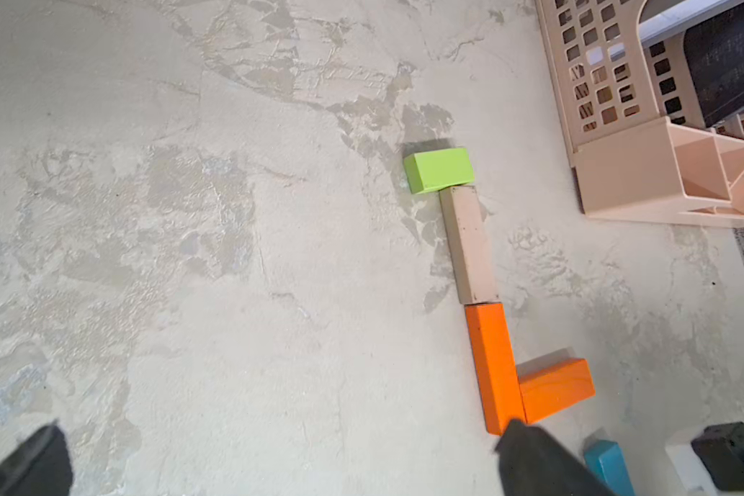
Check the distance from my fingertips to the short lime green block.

0.323 m

